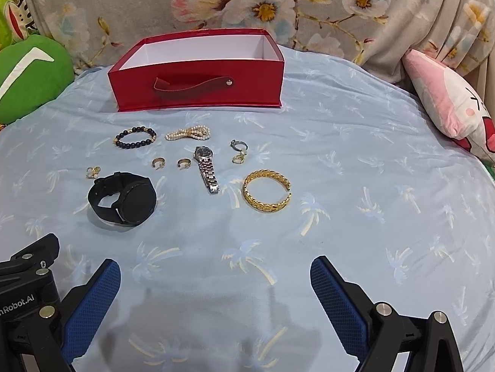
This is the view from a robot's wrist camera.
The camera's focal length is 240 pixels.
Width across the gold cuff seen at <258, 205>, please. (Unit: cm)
Around 5.8 centimeters, I'd say.
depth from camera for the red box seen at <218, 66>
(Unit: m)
0.356 meters or so.
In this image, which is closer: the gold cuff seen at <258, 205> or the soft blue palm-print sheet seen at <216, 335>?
The soft blue palm-print sheet.
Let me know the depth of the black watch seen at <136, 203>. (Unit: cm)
Somewhere near 22.9 centimeters.
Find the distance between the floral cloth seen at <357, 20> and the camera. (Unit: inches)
Around 17.9 inches.
